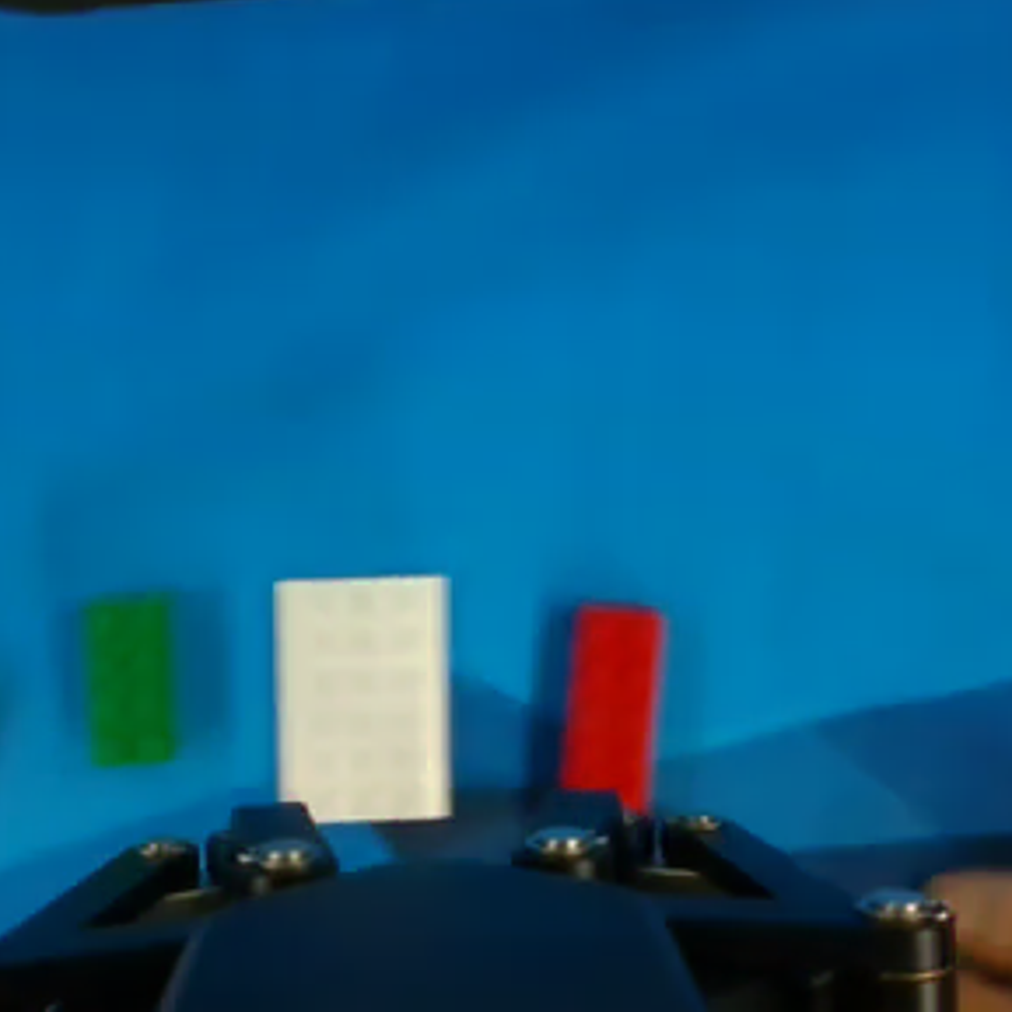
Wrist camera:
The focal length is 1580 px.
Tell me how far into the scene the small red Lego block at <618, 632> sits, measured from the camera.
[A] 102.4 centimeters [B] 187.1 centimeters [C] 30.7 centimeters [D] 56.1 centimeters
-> [C]
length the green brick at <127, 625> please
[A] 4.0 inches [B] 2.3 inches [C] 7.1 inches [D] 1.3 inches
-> [D]
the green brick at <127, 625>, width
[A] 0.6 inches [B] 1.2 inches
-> [A]
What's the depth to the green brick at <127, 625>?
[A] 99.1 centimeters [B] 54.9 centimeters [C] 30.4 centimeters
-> [C]
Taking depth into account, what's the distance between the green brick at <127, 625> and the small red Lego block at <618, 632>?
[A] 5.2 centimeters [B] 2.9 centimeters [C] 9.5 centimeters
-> [C]
